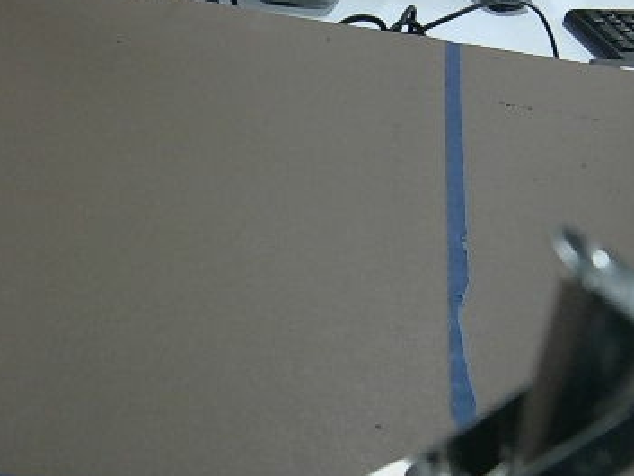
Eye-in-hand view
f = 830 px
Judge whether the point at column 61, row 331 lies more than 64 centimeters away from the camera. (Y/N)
N
